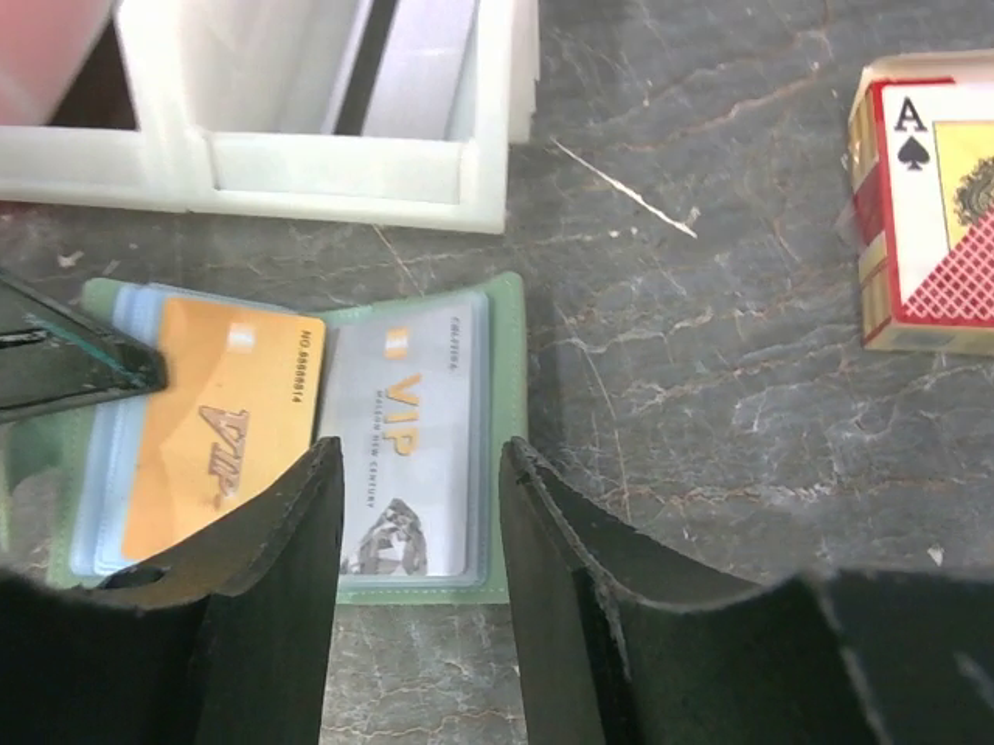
The grey VIP card at (401, 368): how long in centimeters?
8.6 cm.
Find the depth of the white bin. Give it in centimeters.
25.8 cm.
Checking: how far is the sage-green card holder from my camera right now in centimeters?
21.8 cm.
Kindly provide the distance between the sage-green card holder at (50, 438) and the grey VIP card at (401, 368). Give it in centimeters.
11.7 cm.
